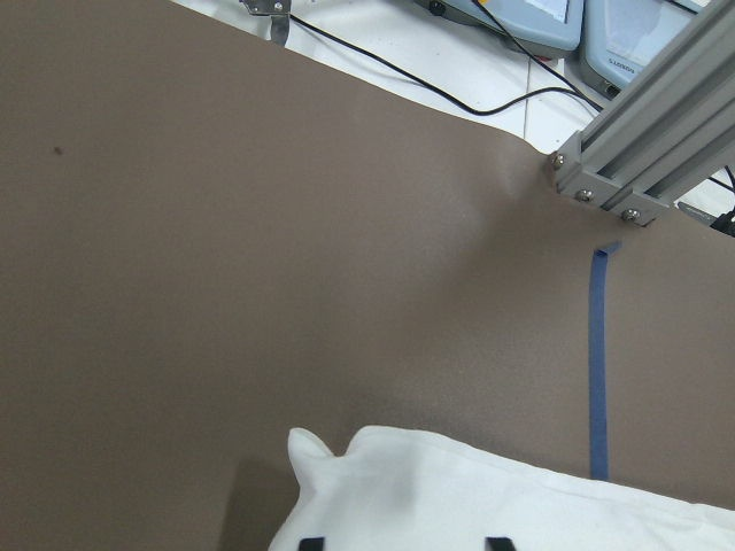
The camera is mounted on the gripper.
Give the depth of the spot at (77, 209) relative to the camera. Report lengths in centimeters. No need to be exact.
22 centimeters
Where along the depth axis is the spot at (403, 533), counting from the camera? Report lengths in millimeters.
200 millimeters
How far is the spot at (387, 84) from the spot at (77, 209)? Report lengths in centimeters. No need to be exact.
33 centimeters
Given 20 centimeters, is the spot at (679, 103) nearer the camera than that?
No
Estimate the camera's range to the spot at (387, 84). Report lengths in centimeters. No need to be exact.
48 centimeters
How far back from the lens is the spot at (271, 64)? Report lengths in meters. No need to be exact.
0.30 meters
